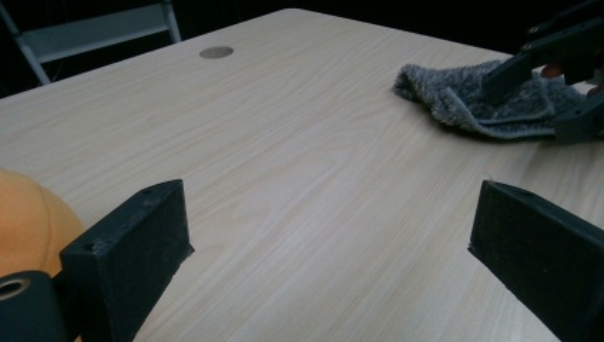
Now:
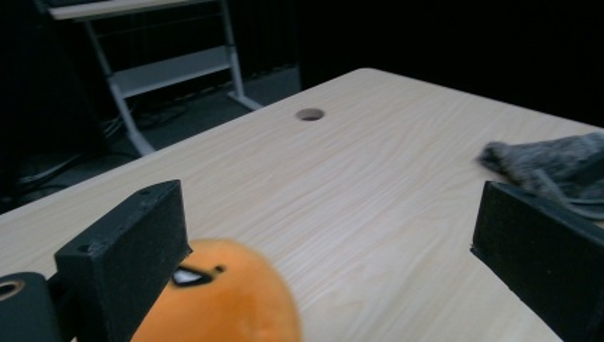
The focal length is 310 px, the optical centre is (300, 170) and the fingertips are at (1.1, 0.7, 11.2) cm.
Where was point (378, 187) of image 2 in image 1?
[275, 120]
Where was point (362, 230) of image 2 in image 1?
[245, 165]
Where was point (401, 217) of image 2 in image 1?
[294, 149]
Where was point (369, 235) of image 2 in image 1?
[252, 171]
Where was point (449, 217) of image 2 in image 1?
[350, 147]
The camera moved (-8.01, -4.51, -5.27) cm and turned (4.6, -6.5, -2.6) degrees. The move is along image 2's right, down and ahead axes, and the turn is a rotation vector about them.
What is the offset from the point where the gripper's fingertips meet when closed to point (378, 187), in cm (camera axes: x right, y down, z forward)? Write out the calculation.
In image 1: (275, 120)
Lens distortion: small
Corrected for the turn = (275, 120) rotated by (-4.6, 6.5, 2.6) degrees = (312, 145)
Disparity in x = 312 - 378 = -66 px
Pixels from centre = 312 - 300 = 12 px
Depth = (focal length · move right - pixels from centre · move ahead) / disparity = (310 · (-8.01) - 12 · (-5.27)) / (-66) = (-2483.1 - (-63.24)) / (-66) = -2419.86 / (-66) = 36.7 cm
Right of the camera = (x - centre x) · depth / focal length = (378 - 300) · 36.7 / 310 = 9.2 cm
Down from the camera = (y - centre y) · depth / focal length = (187 - 170) · 36.7 / 310 = 2.0 cm
Offset = (right, down, depth) - fingertips = (9.2, 2.0, 36.7) - (1.1, 0.7, 11.2) = (8.1, 1.3, 25.5) cm
Would the fingertips close on that exact spot? no
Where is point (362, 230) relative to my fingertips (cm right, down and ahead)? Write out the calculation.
In image 1: (245, 165)
Lens distortion: small
Corrected for the turn = (245, 165) rotated by (-4.6, 6.5, 2.6) degrees = (280, 188)
Disparity in x = 280 - 362 = -82 px
Pixels from centre = 280 - 300 = -20 px
Depth = (focal length · move right - pixels from centre · move ahead) / disparity = (310 · (-8.01) - (-20) · (-5.27)) / (-82) = (-2483.1 - 105.4) / (-82) = -2588.5 / (-82) = 31.6 cm
Right of the camera = (x - centre x) · depth / focal length = (362 - 300) · 31.6 / 310 = 6.3 cm
Down from the camera = (y - centre y) · depth / focal length = (230 - 170) · 31.6 / 310 = 6.1 cm
Offset = (right, down, depth) - fingertips = (6.3, 6.1, 31.6) - (1.1, 0.7, 11.2) = (5.2, 5.4, 20.4) cm
Would the fingertips close on that exact spot? no
